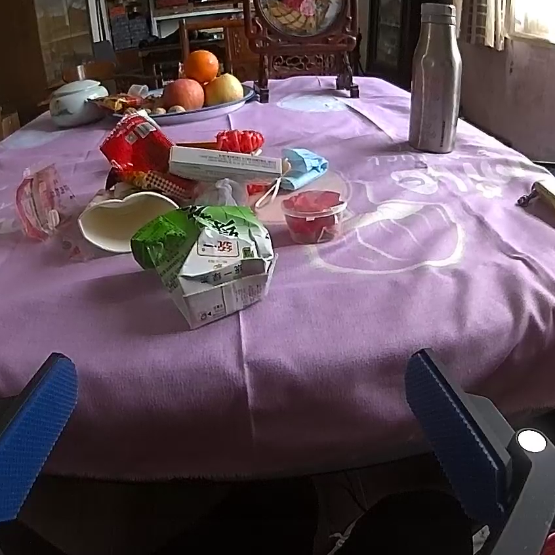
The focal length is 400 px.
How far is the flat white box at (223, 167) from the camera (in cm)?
35.8
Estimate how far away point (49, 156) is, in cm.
62.6
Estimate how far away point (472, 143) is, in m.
0.518
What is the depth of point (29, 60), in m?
2.201
